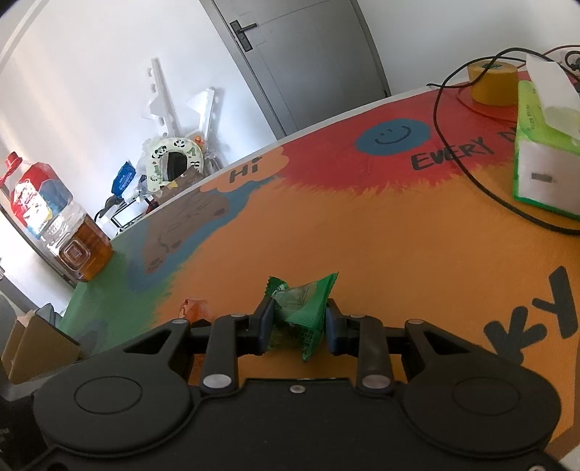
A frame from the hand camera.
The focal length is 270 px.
[request] Relative to the camera, is pixel (213,152) farther off than the counter at (363,232)? (Y/N)
[reply] Y.
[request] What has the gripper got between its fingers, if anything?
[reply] It is holding a small, shiny green crinkled object that looks like a wrapper.
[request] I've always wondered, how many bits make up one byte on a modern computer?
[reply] Eight bits
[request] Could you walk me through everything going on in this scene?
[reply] A black gripper reaches over a table painted in orange, red, blue and green, with a blue smiley face, some black lettering and dark paw-like marks. Around the edges are a clear bottle with a red cap, a roll of yellowish tape, black cables and assorted clutter. A grey door and pale walls are in the background.
[request] checking depth order, the yellow tape roll at (493,82) or pixel (121,66) nearer the camera? Tell me briefly.
[reply] The yellow tape roll at (493,82) is in front.
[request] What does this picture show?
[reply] It shows a black gripper with a small green shiny item above a colourfully painted table in a room with a grey door.
[request] If you stretched a string from pixel (451,280) straight to pixel (232,145), how long would it be? Tell me briefly.
[reply] It's about 186.0 centimeters.
